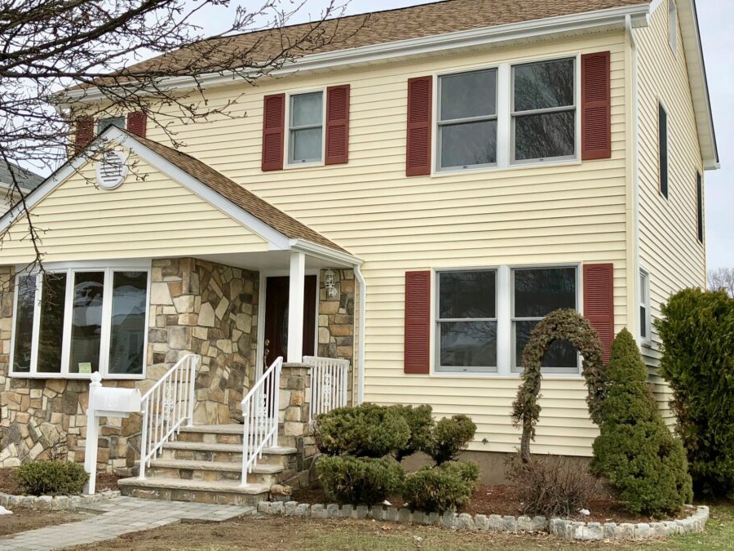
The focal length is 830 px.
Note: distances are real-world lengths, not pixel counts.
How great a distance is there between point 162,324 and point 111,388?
4.88 feet

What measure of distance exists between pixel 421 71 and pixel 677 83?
191 inches

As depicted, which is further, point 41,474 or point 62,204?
point 62,204

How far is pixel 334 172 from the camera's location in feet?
37.1

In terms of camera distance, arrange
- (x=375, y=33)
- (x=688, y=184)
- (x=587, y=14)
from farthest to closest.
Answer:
(x=688, y=184) > (x=375, y=33) > (x=587, y=14)

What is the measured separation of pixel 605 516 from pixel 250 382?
17.5ft

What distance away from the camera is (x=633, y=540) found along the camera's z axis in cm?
730

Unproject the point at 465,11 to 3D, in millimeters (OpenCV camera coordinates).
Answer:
(1423, -3815, 12080)

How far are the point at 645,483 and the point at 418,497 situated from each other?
2.12m

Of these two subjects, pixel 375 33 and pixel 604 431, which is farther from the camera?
pixel 375 33

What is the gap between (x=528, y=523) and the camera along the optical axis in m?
7.63

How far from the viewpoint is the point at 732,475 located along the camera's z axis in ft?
30.2

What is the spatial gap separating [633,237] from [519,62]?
8.59 feet

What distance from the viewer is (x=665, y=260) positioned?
459 inches

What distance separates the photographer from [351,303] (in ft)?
35.9

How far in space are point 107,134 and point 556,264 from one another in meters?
6.14

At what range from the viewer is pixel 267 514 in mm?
8415

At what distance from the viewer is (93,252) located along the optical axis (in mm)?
10882

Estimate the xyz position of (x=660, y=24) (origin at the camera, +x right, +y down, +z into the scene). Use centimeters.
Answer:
(421, -360, 1201)

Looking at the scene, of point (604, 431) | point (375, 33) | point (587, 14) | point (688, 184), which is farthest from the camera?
point (688, 184)

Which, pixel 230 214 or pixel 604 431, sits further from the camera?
pixel 230 214

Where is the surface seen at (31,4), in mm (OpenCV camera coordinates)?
(-2106, -1699, 5216)

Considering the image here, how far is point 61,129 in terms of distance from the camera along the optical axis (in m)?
6.18
